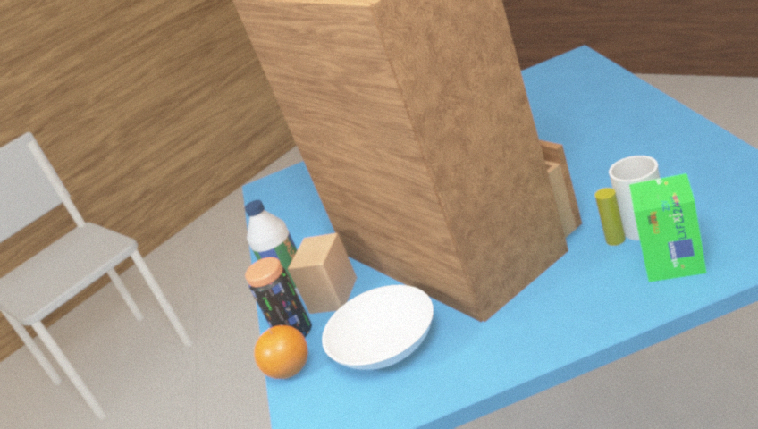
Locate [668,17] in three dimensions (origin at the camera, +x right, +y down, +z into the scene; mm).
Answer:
(1174, -800, 3253)

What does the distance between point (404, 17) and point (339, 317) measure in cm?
47.6

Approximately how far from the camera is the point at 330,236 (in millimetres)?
1290

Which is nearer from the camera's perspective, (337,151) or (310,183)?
(337,151)

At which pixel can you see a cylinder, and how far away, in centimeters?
[610, 216], 115.4 centimeters

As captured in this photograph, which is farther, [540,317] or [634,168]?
[634,168]

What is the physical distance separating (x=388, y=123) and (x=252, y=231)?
1.253 ft

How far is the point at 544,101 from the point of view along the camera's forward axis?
165.2 cm

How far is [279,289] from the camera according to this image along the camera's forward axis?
1.191 meters

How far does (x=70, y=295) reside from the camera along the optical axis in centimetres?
256.0

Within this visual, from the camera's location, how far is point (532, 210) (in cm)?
113.8

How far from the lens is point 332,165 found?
4.050 feet

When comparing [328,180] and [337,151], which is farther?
[328,180]

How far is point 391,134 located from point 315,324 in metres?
0.380

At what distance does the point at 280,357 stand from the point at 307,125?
351 mm

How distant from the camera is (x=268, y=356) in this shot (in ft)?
3.734

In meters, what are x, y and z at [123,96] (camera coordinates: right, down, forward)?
(-1.099, -0.506, 3.450)

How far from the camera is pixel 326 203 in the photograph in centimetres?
134.2

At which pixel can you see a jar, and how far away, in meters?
(277, 296), 1.193 meters
